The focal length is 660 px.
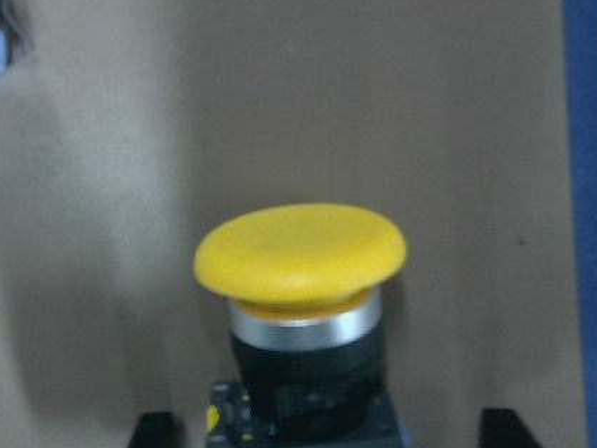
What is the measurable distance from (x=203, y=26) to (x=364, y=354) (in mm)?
72

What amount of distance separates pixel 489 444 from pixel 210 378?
6.1cm

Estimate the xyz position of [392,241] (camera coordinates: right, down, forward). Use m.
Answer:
(0.017, 0.003, 0.123)

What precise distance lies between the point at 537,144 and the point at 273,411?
0.078 meters

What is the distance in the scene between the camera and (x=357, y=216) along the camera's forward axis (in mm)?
131

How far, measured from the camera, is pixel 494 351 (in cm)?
15.4

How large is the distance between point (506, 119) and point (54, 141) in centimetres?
9.4

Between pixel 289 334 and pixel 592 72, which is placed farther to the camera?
pixel 592 72

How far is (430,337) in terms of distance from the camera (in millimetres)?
152

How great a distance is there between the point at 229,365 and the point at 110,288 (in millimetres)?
32

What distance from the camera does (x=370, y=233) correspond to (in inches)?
4.89

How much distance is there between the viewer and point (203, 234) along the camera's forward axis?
0.142m

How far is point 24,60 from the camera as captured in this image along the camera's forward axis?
0.425 feet

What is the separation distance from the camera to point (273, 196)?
0.464 feet

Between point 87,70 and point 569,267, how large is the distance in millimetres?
112

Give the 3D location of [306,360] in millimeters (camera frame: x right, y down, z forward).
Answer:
(1, 25, 121)

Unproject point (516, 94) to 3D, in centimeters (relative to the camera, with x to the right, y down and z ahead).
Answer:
(4.6, -2.7, 14.0)

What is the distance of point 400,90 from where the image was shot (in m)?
0.138

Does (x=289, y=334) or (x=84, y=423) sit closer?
(x=289, y=334)

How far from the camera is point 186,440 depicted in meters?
0.153
